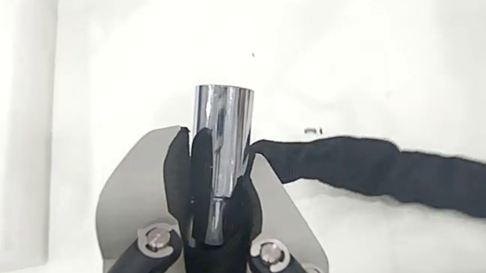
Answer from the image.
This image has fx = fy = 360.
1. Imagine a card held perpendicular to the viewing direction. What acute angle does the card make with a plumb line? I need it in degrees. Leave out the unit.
63
